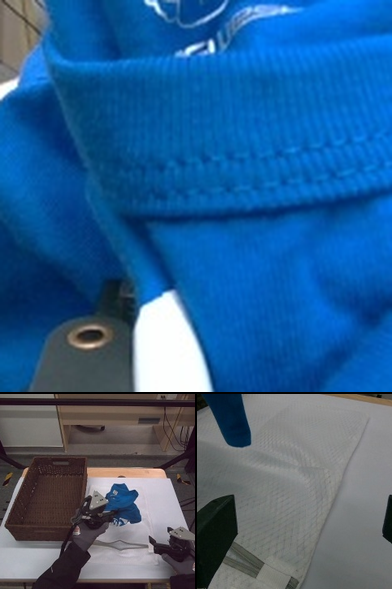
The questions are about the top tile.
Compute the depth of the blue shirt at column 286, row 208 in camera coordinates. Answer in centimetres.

6.9 cm.

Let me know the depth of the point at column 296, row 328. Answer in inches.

2.7 in.

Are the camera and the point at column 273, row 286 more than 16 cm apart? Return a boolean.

False

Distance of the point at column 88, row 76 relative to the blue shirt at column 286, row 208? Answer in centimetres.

3.1 cm.

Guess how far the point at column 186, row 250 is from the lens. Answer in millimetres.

72 mm.

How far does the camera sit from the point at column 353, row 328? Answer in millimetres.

70 mm.

